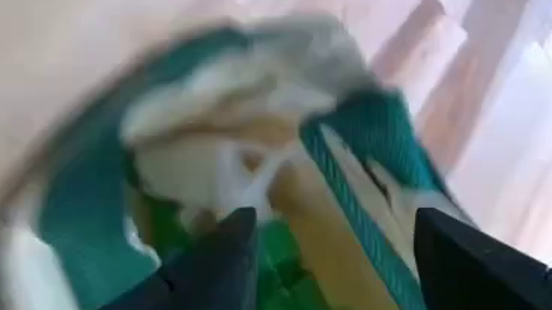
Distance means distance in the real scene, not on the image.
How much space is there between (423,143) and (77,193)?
0.206 meters

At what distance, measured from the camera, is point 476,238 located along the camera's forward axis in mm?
86

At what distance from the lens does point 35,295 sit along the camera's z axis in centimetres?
21.5

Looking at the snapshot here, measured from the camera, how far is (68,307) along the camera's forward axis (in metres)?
0.216

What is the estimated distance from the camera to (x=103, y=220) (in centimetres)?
22.6

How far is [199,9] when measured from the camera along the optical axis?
10.53 inches

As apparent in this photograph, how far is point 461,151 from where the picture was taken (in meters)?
0.323

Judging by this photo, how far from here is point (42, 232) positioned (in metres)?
0.220

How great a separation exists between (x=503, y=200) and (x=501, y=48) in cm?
11.4

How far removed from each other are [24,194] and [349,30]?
0.662ft

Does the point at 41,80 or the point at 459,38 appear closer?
the point at 41,80

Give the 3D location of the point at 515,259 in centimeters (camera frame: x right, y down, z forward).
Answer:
(3.9, 1.7, 7.7)

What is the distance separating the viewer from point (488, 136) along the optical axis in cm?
33.4

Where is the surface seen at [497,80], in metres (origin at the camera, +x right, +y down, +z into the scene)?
(0.162, -0.055, 0.346)

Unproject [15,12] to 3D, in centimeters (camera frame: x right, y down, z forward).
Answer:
(-12.3, -6.7, 23.2)

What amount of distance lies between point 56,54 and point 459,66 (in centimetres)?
25.4

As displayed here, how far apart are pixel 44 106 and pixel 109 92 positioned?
30 millimetres

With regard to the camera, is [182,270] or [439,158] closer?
[182,270]

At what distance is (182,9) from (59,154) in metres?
0.099

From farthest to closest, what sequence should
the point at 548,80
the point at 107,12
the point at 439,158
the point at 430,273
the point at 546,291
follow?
the point at 548,80
the point at 439,158
the point at 107,12
the point at 430,273
the point at 546,291

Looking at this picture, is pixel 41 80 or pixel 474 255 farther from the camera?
pixel 41 80

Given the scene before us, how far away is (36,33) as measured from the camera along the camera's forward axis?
0.769 feet

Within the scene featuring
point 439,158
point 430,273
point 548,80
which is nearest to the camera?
point 430,273
